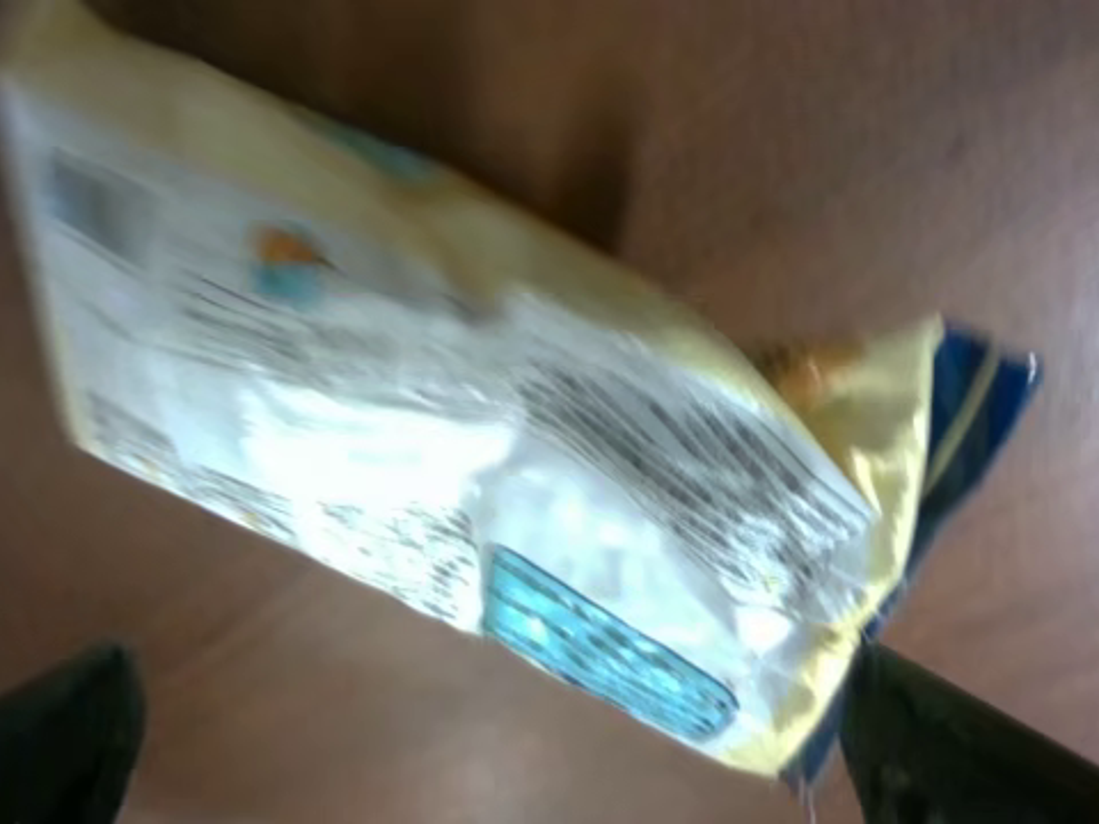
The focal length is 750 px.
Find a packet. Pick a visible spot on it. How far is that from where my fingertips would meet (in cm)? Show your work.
Where the fingertips would meet: at (486, 682), depth ≈ 9.5 cm
Packet: at (360, 358), depth ≈ 13.6 cm
Forward = object depth - fingertip depth = 13.6 - 9.5 = 4.1 cm
Right of the fingertips ≈ -2.3 cm
Down from the fingertips ≈ -4.4 cm
Total distance = √(forward² + right² + down²) = √(4.1² + (-2.3)² + (-4.4)²) = 6.4 cm
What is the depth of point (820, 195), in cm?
15.3
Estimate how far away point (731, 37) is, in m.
0.147
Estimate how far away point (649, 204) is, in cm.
16.3
